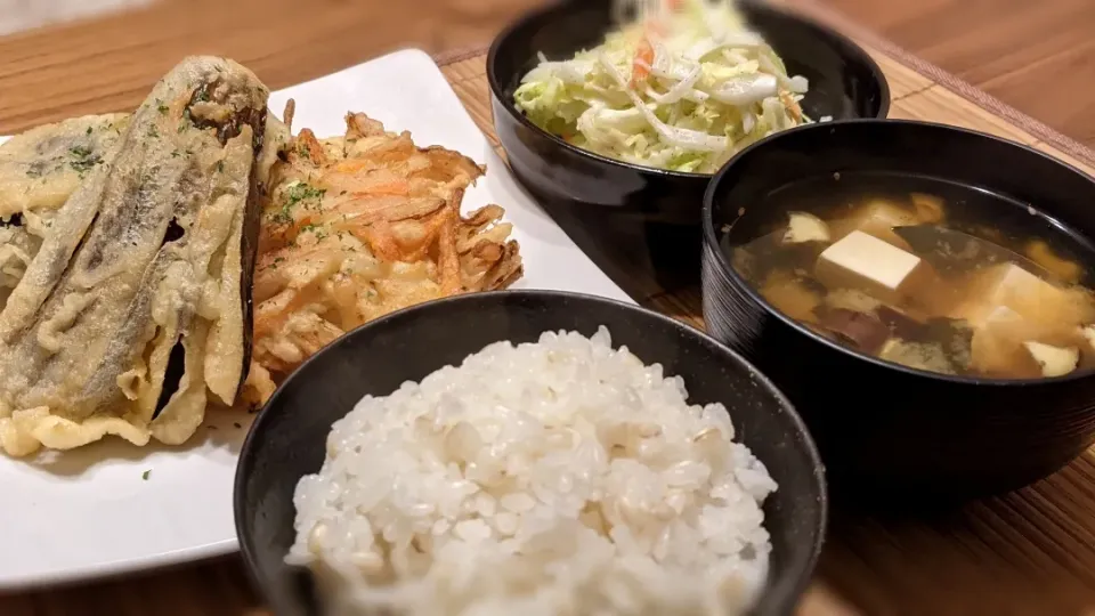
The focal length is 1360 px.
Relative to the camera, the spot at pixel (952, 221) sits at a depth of 36.6 cm.
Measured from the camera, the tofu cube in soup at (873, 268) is 35.1 cm away.
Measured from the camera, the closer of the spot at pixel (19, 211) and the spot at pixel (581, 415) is the spot at pixel (581, 415).
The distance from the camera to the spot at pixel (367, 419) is 30.2 cm.
